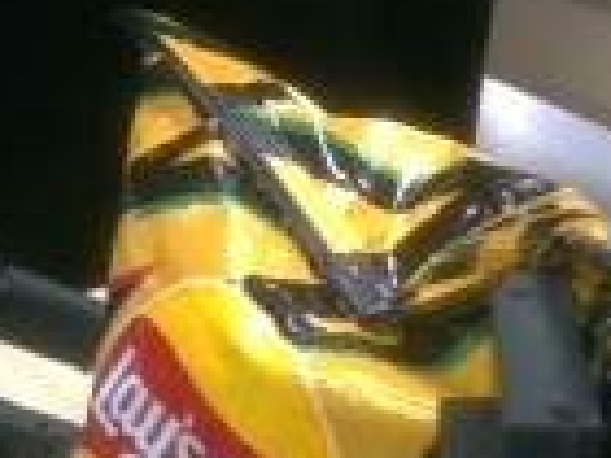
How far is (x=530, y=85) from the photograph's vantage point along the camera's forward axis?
1.962 metres

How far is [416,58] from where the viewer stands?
1551 mm

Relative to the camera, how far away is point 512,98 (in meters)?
2.836

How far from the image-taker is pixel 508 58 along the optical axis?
1.985 metres

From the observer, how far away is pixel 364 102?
5.368 feet

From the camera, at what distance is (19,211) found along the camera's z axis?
58.55 inches

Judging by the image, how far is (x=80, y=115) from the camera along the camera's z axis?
58.45 inches

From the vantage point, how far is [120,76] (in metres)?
1.494

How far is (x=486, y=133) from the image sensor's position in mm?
2583
